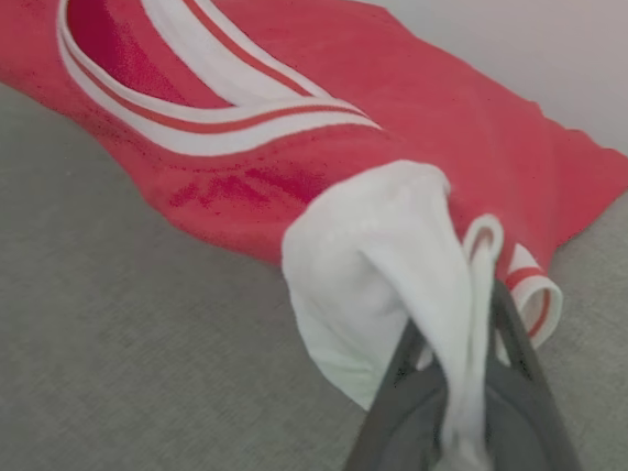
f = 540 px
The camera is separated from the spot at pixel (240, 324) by ten inches.
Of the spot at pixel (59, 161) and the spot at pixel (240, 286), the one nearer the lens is the spot at pixel (240, 286).
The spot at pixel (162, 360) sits ten inches from the camera.
